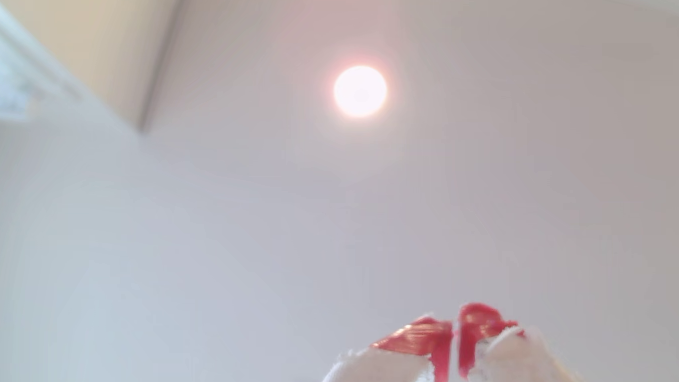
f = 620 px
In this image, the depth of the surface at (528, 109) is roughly 81.5 cm.
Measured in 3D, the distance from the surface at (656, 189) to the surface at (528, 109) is 22.0 cm.
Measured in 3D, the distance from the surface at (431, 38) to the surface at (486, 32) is 8.0 cm.
